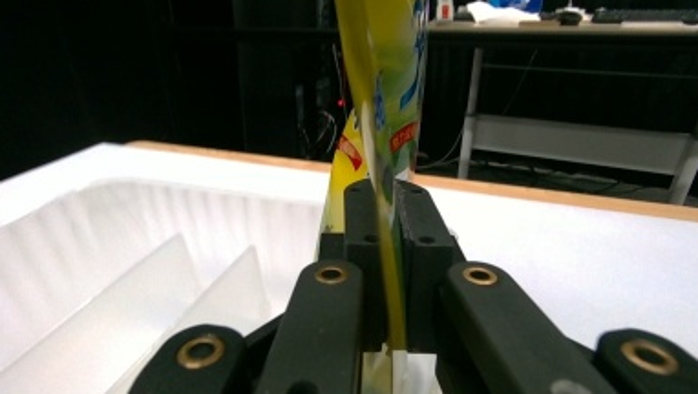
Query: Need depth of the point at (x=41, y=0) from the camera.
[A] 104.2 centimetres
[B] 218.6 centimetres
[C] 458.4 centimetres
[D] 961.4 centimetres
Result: A
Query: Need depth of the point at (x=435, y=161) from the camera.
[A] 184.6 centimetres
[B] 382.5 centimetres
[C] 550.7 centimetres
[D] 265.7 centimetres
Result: A
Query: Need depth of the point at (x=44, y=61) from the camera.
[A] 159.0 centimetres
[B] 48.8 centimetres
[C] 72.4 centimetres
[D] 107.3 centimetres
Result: D
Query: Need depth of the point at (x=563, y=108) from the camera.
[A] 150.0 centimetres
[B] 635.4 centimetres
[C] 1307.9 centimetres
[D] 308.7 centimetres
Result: A
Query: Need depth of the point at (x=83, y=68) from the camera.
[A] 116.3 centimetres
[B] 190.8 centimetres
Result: A
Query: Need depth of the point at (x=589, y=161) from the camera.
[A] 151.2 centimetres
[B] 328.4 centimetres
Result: A
